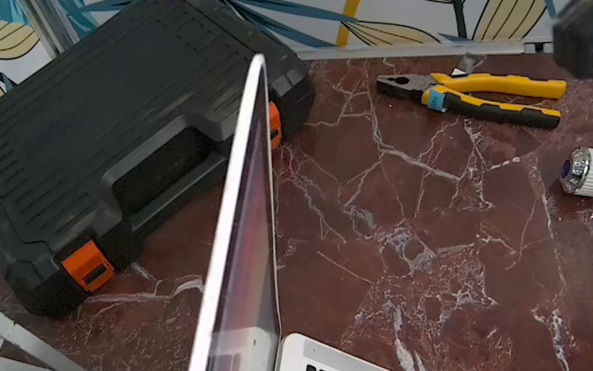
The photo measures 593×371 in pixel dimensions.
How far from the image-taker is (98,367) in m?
0.427

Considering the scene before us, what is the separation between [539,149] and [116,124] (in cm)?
42.3

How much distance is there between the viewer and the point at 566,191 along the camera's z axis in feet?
1.613

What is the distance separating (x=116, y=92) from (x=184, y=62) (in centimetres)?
8.3

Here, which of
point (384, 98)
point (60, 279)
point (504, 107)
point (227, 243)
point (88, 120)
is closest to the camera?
point (227, 243)

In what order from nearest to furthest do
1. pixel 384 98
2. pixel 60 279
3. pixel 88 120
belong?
pixel 60 279 → pixel 88 120 → pixel 384 98

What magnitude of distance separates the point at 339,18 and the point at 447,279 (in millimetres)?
375

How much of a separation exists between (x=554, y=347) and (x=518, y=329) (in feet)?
0.088

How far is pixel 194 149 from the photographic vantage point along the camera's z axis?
519 mm

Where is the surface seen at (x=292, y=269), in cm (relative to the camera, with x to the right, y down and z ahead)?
(-0.7, 7.8, 47.5)

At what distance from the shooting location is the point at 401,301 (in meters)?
0.450

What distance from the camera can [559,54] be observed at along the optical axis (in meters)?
0.151

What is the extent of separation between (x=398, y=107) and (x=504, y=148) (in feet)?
0.369

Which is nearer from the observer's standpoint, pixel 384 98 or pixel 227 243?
pixel 227 243

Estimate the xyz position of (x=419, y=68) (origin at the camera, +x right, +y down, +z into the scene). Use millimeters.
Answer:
(129, -120, 606)

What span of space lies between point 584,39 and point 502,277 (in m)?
0.349

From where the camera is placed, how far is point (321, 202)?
1.697 feet

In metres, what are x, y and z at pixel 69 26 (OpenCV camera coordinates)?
(-0.363, -0.235, 0.737)

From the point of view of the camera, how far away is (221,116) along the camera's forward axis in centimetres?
48.8

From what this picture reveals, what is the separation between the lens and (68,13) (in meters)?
0.722

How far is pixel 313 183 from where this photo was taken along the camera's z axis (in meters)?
0.532

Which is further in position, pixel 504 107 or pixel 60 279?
pixel 504 107
